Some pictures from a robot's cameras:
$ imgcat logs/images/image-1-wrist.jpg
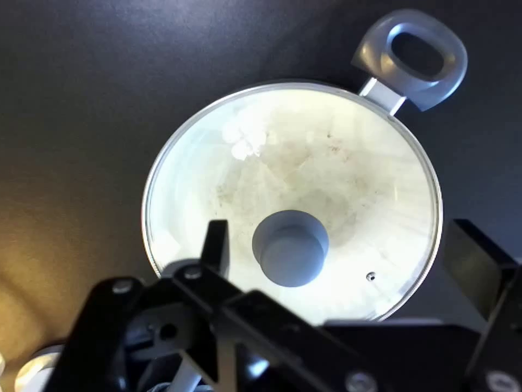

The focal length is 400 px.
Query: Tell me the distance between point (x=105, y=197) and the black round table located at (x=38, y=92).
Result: ~12 centimetres.
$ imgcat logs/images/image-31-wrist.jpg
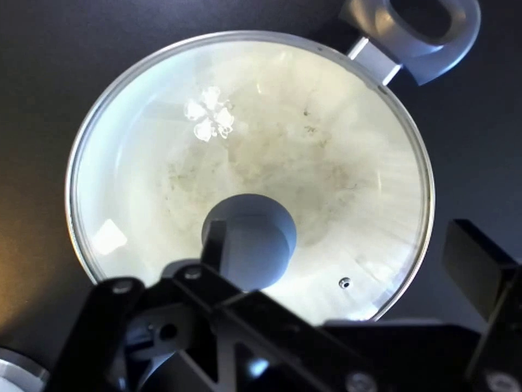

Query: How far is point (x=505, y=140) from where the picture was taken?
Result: ~34 centimetres.
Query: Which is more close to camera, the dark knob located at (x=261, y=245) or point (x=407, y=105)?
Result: The dark knob located at (x=261, y=245).
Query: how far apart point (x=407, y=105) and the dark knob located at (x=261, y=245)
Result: ~18 centimetres.
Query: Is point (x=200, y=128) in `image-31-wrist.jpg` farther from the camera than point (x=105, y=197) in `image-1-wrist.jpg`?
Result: No.
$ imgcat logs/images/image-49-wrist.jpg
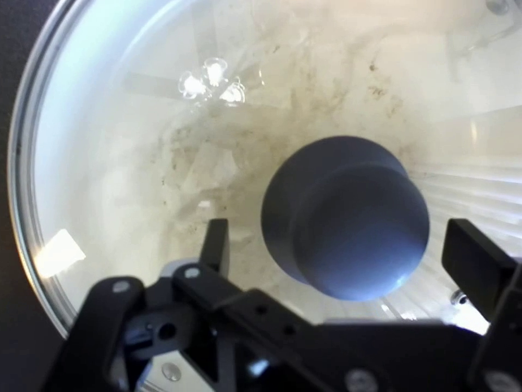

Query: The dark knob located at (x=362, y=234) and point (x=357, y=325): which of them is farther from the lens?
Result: The dark knob located at (x=362, y=234).
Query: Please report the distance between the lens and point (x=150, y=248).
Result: ~25 centimetres.
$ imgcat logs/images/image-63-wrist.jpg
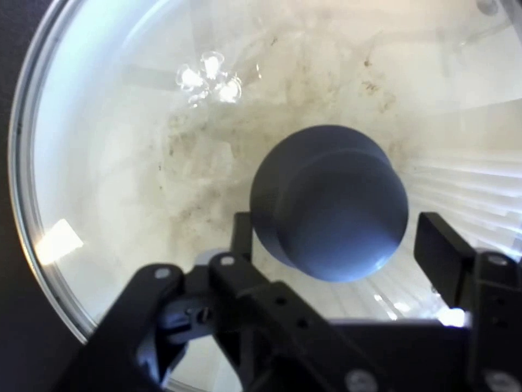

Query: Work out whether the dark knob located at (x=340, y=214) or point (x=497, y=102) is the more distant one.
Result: Point (x=497, y=102).
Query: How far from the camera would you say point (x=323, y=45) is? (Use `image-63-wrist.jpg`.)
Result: ~25 centimetres.
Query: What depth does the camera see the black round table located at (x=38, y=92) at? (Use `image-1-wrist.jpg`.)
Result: ~39 centimetres.
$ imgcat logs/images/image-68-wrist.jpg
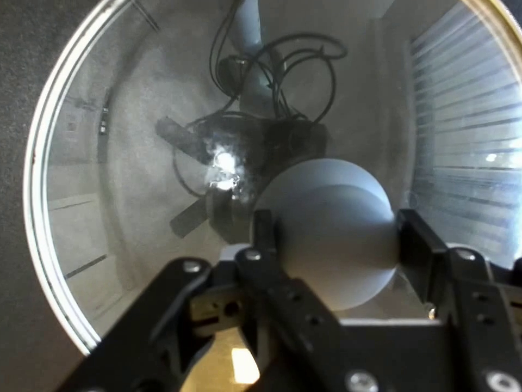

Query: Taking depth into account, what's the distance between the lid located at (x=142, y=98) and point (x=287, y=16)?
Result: ~10 centimetres.
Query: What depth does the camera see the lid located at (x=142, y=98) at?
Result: ~24 centimetres.
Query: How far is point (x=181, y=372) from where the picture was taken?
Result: ~10 centimetres.
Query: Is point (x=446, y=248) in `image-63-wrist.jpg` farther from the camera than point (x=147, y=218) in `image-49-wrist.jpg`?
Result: No.
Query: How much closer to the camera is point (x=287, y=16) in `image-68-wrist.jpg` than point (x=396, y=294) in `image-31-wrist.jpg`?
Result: 7 centimetres.
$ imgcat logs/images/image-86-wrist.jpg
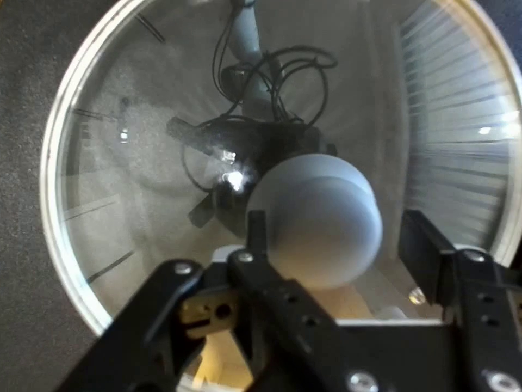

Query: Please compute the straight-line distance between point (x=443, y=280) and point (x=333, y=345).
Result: ~7 centimetres.
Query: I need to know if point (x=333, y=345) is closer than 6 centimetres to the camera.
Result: No.
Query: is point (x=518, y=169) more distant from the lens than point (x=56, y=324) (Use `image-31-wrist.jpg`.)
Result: No.
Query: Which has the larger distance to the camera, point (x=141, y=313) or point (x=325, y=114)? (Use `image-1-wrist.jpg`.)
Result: Point (x=325, y=114).
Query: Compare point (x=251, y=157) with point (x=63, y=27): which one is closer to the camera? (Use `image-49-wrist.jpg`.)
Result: Point (x=63, y=27).
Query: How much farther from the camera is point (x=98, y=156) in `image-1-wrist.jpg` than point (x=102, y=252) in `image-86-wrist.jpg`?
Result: 17 centimetres.
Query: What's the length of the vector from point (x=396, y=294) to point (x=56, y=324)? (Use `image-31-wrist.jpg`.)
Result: ~35 centimetres.
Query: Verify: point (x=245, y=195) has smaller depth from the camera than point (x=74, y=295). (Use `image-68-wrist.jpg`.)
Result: No.
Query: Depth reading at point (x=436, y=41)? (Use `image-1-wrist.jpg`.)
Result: ~29 centimetres.
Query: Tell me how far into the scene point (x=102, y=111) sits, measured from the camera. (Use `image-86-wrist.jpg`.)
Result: ~23 centimetres.
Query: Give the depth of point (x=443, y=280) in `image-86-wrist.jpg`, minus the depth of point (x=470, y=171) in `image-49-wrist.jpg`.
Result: -12 centimetres.
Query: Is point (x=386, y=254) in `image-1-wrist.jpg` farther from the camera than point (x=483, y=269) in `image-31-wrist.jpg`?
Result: Yes.
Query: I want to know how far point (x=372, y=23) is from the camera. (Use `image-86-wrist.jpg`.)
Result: ~24 centimetres.
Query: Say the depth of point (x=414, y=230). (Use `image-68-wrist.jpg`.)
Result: ~15 centimetres.
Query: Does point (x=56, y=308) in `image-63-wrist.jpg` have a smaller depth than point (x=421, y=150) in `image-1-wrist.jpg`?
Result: Yes.
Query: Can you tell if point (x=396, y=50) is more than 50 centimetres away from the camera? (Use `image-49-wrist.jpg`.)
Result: No.
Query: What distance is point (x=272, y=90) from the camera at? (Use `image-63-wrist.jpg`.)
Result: ~25 centimetres.
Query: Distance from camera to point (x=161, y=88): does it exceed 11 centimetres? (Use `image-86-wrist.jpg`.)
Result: Yes.
